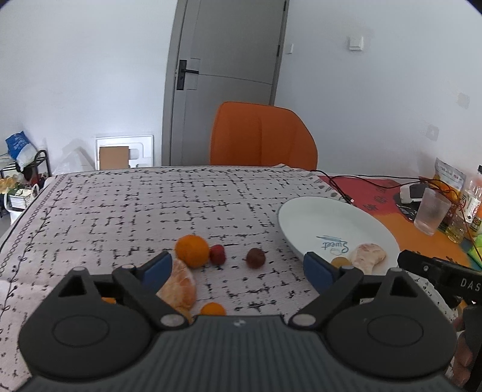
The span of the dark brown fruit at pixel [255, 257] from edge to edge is 2.4 centimetres.
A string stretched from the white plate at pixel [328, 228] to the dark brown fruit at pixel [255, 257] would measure 16.9 centimetres.
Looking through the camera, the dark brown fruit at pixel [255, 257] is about 27.0 centimetres away.
